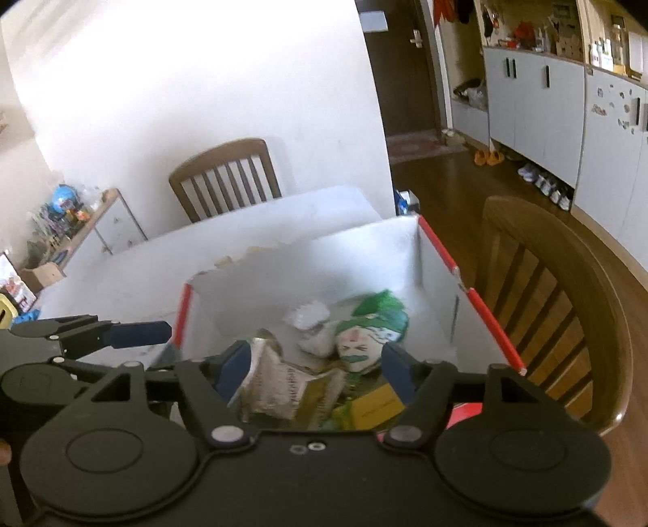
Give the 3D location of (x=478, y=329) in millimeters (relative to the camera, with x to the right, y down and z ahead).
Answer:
(132, 43, 221)

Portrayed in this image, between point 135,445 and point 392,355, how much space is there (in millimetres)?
100

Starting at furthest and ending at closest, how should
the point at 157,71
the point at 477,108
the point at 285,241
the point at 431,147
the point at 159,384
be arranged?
the point at 431,147 > the point at 477,108 > the point at 157,71 > the point at 285,241 > the point at 159,384

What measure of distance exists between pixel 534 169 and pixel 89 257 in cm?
269.7

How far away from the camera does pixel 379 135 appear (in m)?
1.249

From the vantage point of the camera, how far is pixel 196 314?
0.321 metres

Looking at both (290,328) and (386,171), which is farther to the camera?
(386,171)

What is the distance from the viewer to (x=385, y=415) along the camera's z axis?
0.236m

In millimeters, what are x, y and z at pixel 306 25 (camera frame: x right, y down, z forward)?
(-48, -1001, 889)

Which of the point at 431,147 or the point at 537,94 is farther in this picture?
the point at 431,147

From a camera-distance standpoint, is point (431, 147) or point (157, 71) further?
point (431, 147)

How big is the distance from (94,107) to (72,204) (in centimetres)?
46.7

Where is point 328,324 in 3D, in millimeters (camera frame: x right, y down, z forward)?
(11, 53, 338)

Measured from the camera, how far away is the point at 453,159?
2255 mm

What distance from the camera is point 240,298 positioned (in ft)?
1.163

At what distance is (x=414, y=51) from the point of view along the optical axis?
84.79 inches

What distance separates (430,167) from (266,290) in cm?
228.5

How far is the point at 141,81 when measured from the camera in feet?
2.976

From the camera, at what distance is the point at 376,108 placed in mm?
1164

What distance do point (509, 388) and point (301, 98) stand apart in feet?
4.261

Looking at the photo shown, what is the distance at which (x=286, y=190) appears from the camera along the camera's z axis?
1.374 m

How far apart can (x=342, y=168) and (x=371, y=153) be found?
0.157 m

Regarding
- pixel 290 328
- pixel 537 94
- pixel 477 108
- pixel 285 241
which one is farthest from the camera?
pixel 477 108
